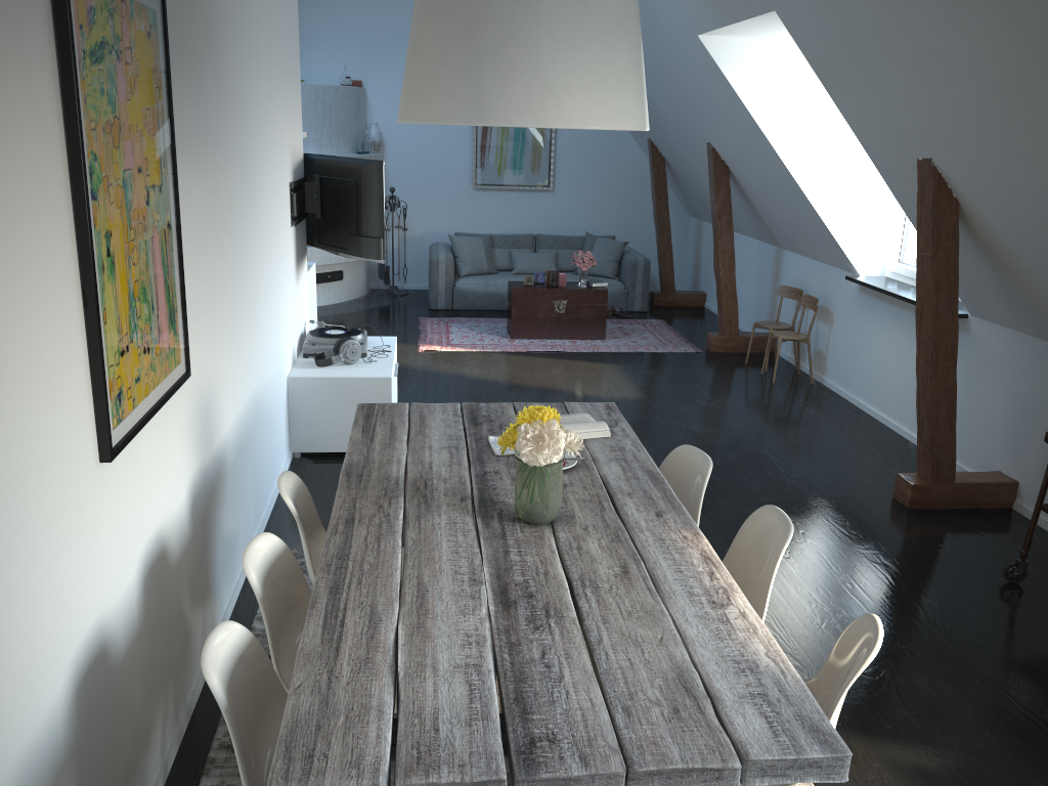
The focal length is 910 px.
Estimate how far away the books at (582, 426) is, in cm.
367.0
